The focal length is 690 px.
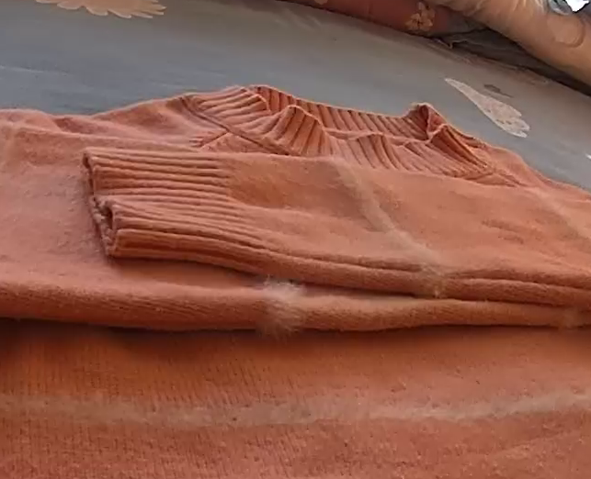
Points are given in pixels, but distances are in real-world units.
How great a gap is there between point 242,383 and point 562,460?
112 millimetres

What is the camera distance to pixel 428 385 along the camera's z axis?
0.749ft

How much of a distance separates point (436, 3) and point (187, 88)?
571 millimetres

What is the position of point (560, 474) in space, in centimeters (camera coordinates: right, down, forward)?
(8.8, 7.5, 20.5)

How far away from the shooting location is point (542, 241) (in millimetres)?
338

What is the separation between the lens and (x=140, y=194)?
0.264 meters

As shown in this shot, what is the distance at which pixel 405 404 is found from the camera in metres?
0.217

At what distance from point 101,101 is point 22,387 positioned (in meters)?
0.245

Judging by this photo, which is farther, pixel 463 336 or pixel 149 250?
pixel 463 336

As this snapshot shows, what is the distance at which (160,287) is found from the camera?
0.216 m

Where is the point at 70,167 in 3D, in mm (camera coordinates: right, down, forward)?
(-96, -34, 284)

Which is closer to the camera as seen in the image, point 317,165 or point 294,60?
point 317,165

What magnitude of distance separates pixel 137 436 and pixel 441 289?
14.2 cm

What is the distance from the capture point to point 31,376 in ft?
0.596

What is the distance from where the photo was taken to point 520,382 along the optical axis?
0.244m

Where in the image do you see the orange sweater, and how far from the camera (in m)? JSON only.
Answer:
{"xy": [330, 462], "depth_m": 0.185}

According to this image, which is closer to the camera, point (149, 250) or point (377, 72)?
point (149, 250)

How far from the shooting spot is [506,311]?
27.5 centimetres
